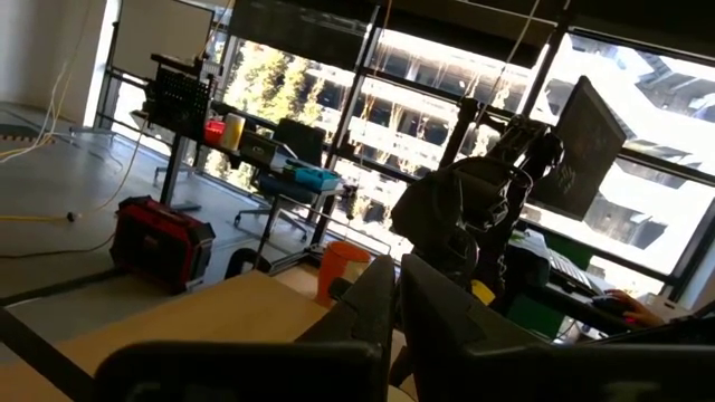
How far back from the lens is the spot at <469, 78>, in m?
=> 3.22 m.
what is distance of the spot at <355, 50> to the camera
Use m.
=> 3.40 m.
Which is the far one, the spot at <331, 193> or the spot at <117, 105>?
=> The spot at <117, 105>.
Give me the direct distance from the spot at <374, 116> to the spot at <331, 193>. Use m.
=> 1.53 m.
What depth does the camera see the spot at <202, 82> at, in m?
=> 2.21 m.
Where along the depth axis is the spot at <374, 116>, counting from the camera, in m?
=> 3.49 m.
